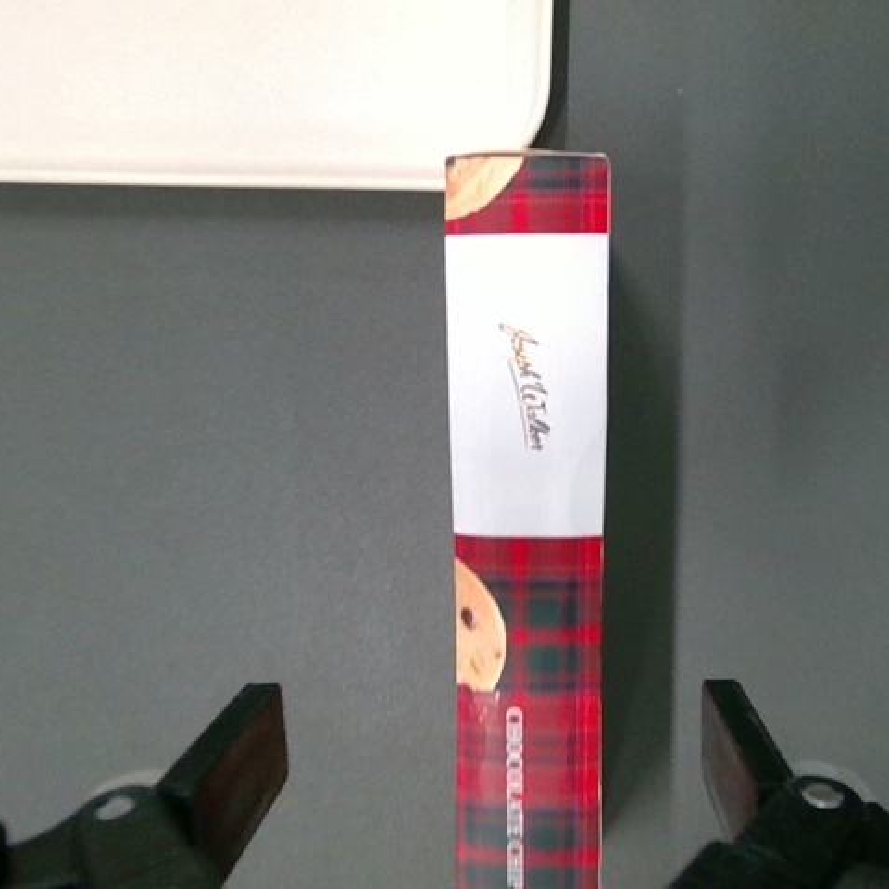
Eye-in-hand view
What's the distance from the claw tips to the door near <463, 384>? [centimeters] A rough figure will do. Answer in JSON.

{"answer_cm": null}

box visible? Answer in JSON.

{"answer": true}

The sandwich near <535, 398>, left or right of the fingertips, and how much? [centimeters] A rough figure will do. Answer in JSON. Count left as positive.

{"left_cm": null}

